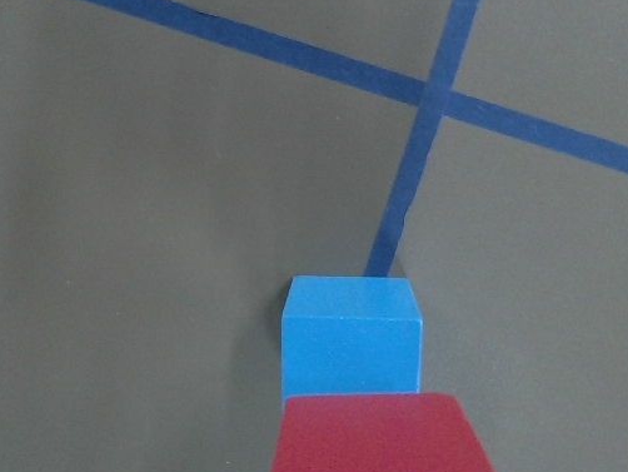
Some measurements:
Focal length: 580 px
Q1. Tell me how far into the scene the point at (394,412) sits, measured from the camera.
A1. 16 centimeters or so.

Q2. Tell me how far into the scene the point at (36,362) sits, measured from the camera.
A2. 26 centimeters or so.

Q3. Tell me how far into the scene the point at (482,31) sits, measured from the camera.
A3. 22 centimeters or so.

Q4. Tell me how far into the scene the point at (419,246) sits, measured from the camera.
A4. 24 centimeters or so.

Q5. Tell me how far into the scene the point at (549,254) sits, measured from the camera.
A5. 24 centimeters or so.

Q6. Tell me how far into the scene the point at (607,177) sits, measured from the camera.
A6. 23 centimeters or so.

Q7. What distance separates the point at (463,14) from the camera?
A7. Roughly 22 centimeters from the viewpoint.

Q8. Find the distance between the point at (394,412) and the point at (36,362).
A8. About 17 centimeters apart.

